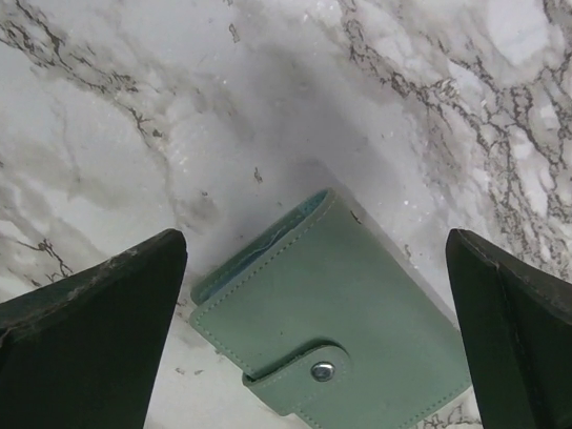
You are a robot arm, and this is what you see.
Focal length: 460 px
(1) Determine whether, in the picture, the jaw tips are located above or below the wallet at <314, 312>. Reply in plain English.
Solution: The jaw tips appear above the wallet at <314, 312> in the picture.
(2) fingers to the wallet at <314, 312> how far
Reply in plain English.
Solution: The Euclidean distance from the gripper fingertips to the wallet at <314, 312> is 4.2 cm.
